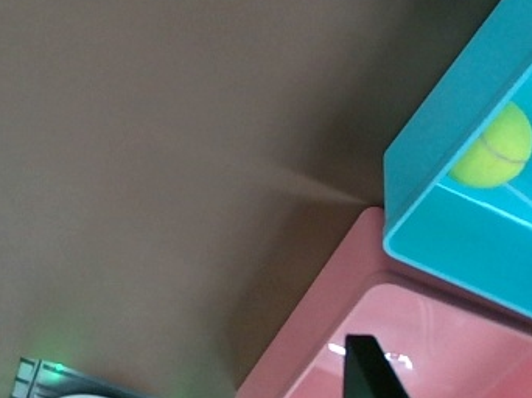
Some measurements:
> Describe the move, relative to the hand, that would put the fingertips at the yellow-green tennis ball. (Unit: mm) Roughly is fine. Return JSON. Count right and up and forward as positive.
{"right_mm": 203, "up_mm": 14, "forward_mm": 238}
